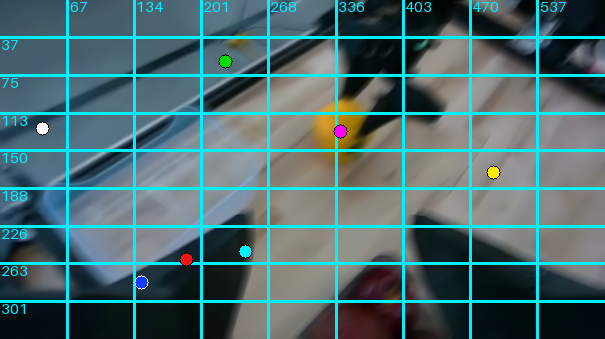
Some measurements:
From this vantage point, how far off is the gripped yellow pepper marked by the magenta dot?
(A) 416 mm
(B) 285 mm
A

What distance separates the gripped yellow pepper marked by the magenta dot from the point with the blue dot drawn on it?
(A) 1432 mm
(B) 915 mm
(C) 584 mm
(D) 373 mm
D

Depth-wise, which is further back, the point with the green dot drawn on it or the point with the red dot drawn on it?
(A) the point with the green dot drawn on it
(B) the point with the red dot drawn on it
A

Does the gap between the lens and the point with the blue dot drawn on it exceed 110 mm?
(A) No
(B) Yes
A

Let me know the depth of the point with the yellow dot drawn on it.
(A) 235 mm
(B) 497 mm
B

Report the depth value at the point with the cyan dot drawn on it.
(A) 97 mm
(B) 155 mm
A

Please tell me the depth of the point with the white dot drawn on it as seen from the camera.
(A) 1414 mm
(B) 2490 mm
A

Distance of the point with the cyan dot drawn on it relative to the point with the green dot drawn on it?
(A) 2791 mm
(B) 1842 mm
B

